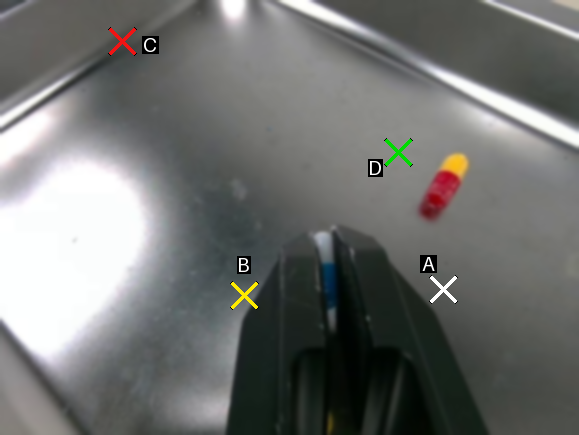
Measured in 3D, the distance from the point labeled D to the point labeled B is 70 millimetres.
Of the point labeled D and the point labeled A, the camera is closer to the point labeled A.
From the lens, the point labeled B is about 100 millimetres away.
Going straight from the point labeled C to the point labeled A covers 163 millimetres.
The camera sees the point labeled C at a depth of 155 millimetres.
